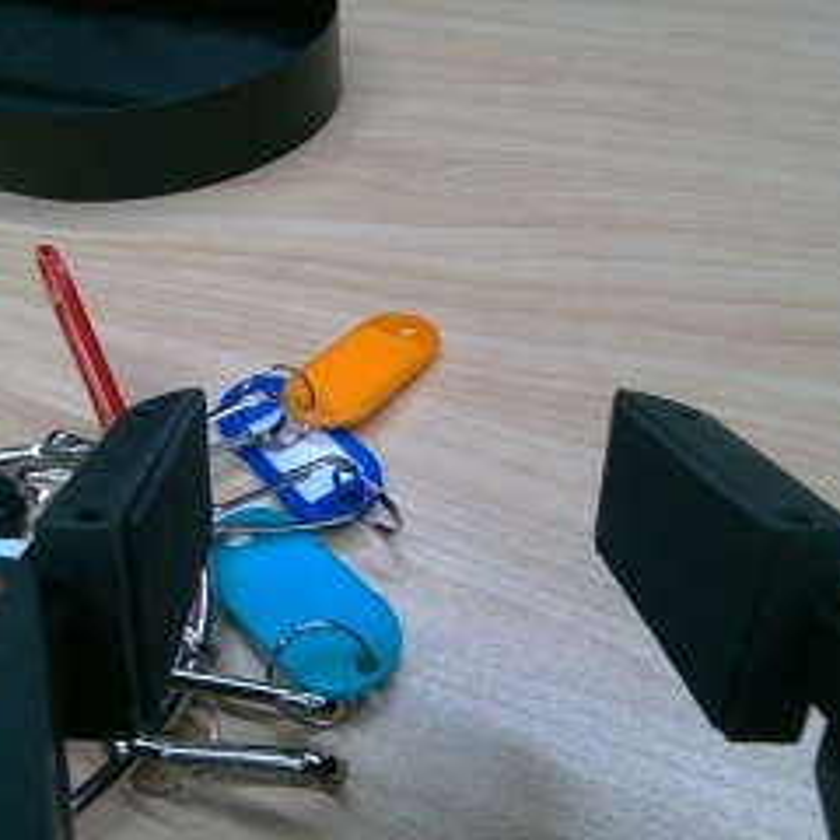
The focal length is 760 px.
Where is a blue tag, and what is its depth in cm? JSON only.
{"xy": [302, 603], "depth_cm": 13.6}
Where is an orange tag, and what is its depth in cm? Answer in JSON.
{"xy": [386, 351], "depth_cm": 18.4}
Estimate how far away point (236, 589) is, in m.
0.14
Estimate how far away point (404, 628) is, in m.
0.14
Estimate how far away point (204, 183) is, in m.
0.25
